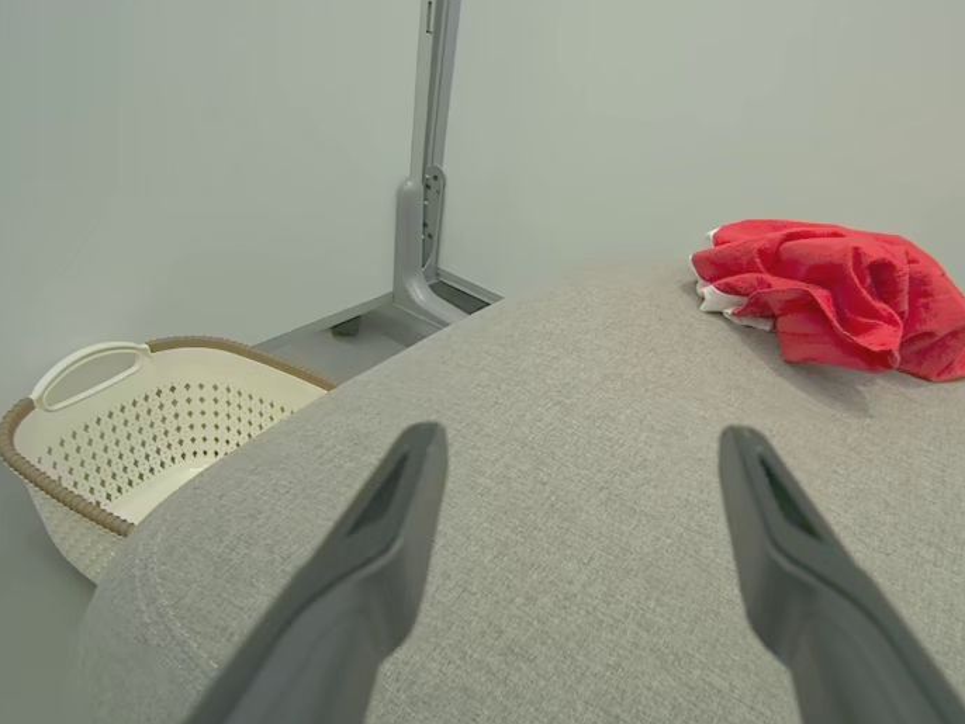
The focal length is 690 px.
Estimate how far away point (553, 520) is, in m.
0.284
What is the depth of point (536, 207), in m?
0.991
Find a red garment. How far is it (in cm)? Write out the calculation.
Pixel: (871, 311)
Endpoints: (836, 364), (854, 231)
Size in pixels = √((854 - 836)² + (364 - 231)²) = 134 px
Actual size ≈ 7.6 cm
Distance = focal length × actual size / size in pixels = 690 × 7.6 / 134 = 39.1 cm
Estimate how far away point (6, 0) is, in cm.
48.7
